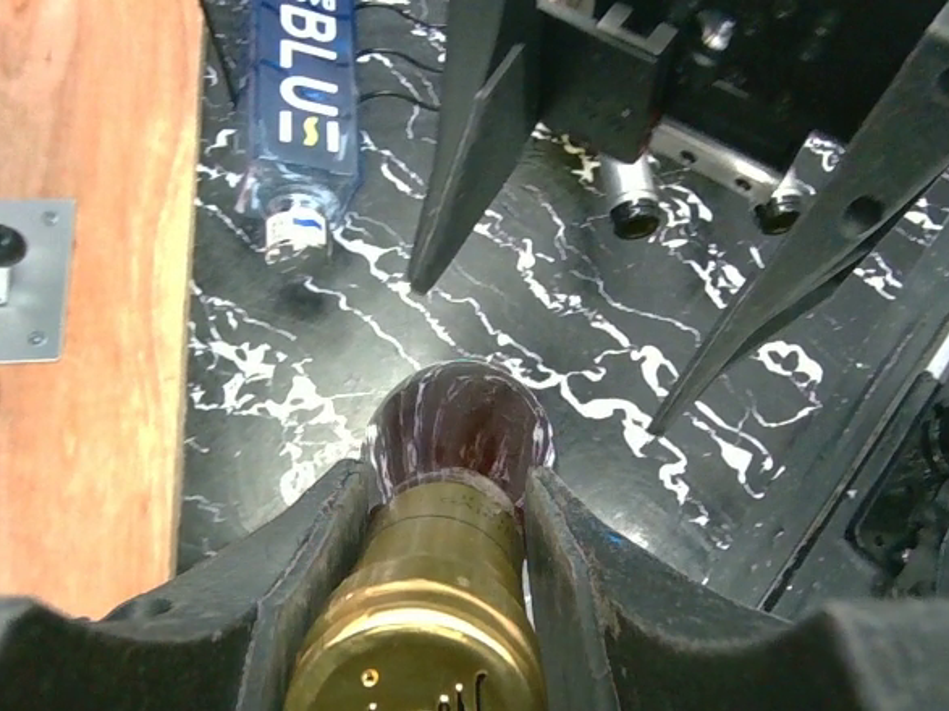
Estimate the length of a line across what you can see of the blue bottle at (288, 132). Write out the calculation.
Physical size ≈ 5.6 cm
Endpoints: (249, 132), (356, 132)
Size in pixels = 356 − 249 = 107 px
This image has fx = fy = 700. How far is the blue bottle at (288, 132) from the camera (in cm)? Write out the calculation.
Depth = focal length × physical size ÷ size in pixels = 700 × 5.6 ÷ 107 = 36.6 cm
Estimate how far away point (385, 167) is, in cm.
45.1
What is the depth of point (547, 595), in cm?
10.4
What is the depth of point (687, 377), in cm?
19.8
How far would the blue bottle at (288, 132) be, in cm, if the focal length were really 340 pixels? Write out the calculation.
Depth = focal length × physical size ÷ size in pixels = 340 × 5.6 ÷ 107 = 17.8 cm
